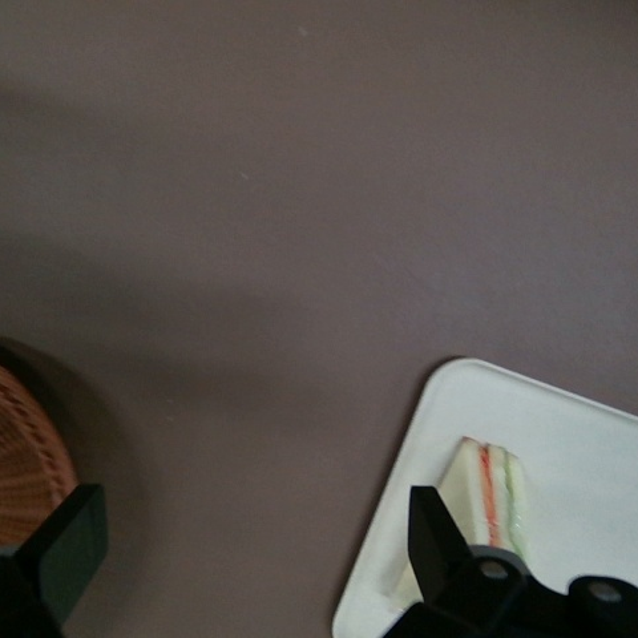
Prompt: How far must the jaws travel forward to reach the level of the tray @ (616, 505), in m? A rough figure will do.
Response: The gripper's remaining advance to be level with the tray @ (616, 505) is 0.22 metres.

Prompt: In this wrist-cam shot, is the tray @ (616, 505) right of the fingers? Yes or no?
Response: yes

